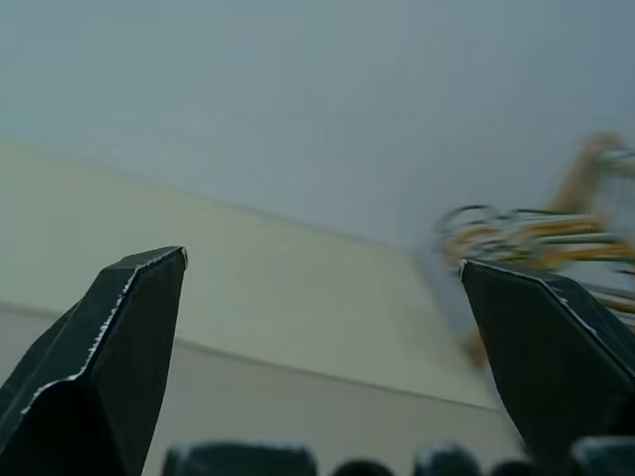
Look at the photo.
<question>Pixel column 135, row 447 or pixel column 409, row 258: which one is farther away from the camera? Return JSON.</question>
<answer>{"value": "pixel column 409, row 258"}</answer>
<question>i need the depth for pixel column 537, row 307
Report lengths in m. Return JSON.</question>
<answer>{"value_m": 0.078}</answer>
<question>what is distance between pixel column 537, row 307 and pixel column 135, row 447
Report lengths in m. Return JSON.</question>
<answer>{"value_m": 0.071}</answer>
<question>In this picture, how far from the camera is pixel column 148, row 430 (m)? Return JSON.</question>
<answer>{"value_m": 0.076}</answer>
